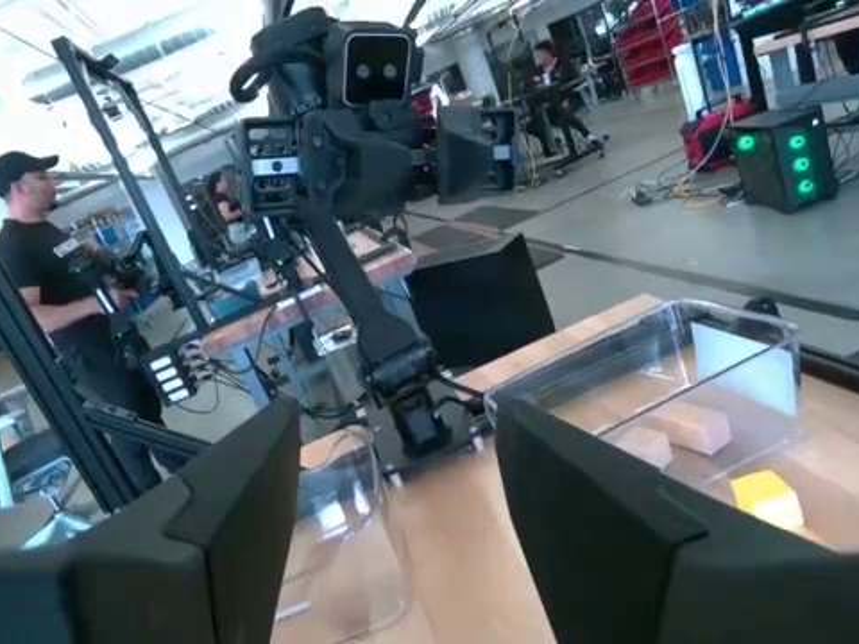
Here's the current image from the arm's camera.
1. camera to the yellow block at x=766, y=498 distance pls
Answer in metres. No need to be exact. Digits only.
0.41
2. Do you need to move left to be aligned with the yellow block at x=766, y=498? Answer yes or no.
No.
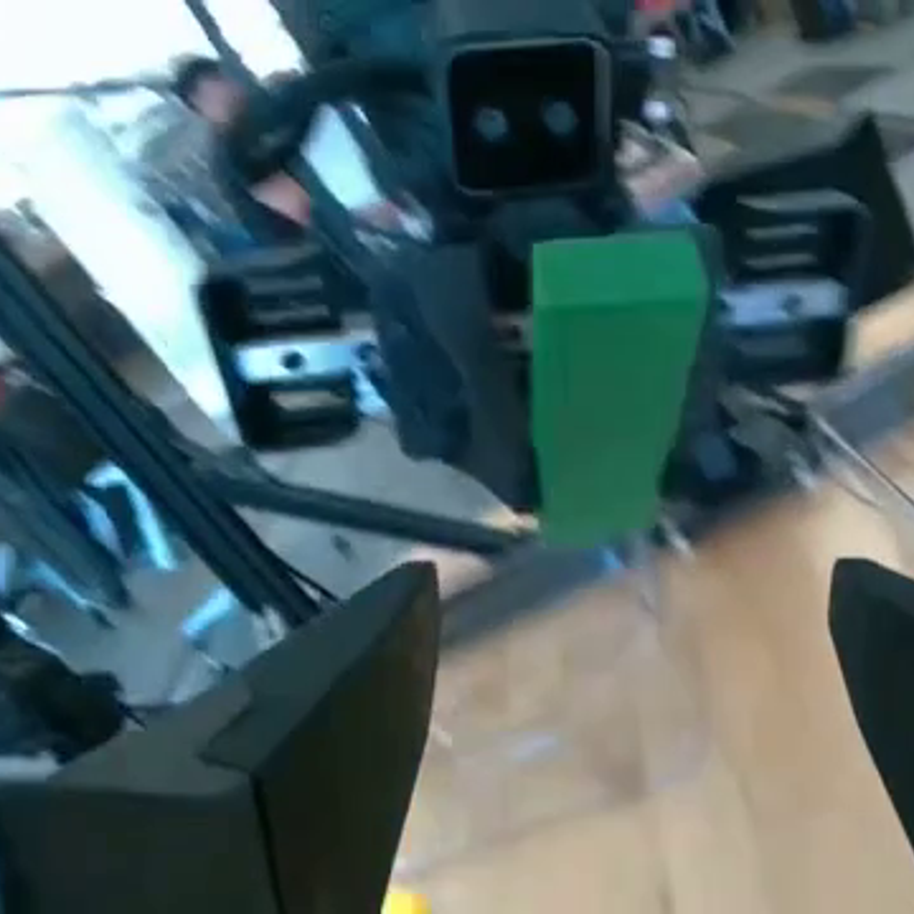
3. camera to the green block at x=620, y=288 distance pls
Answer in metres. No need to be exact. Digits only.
0.15
